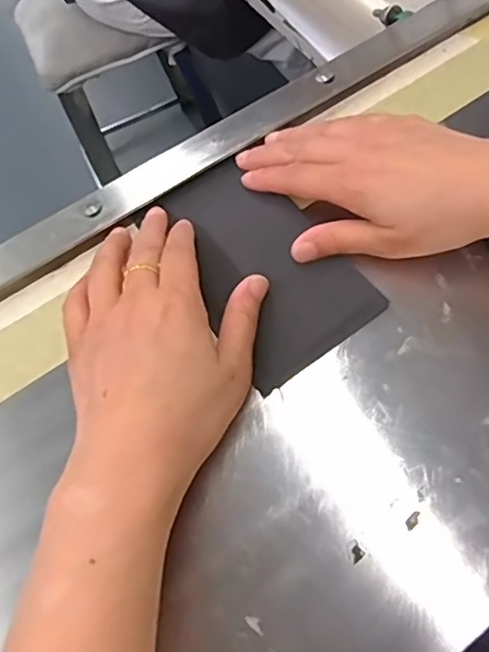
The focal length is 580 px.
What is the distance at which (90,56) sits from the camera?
42.90 inches

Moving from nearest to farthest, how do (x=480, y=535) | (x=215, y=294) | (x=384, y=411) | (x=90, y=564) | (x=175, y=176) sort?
(x=90, y=564), (x=480, y=535), (x=384, y=411), (x=215, y=294), (x=175, y=176)

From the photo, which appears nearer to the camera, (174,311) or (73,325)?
(174,311)

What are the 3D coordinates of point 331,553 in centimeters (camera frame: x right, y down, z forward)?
(4.0, 10.1, 26.9)

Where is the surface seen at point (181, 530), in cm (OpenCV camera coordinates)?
(-2.7, 9.2, 28.1)

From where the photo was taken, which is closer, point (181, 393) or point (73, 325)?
point (181, 393)

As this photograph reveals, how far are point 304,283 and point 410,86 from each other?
176 mm

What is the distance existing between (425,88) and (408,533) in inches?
11.35

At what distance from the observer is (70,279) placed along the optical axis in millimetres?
352

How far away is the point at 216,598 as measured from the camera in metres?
0.268

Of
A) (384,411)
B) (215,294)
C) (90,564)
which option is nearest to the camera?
(90,564)

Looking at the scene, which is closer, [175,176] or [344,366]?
[344,366]

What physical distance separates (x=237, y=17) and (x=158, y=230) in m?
0.914

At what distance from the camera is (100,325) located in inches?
11.58

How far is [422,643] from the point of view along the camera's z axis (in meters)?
0.248

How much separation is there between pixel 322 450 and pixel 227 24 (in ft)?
3.372

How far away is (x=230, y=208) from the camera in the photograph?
355 mm

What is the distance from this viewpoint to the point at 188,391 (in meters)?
0.269

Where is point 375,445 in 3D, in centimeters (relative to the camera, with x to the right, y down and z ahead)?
(6.4, 5.7, 28.3)

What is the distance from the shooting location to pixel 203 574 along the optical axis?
0.273m

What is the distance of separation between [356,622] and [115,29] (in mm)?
1117

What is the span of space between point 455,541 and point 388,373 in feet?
0.270

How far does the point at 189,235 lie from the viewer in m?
0.335
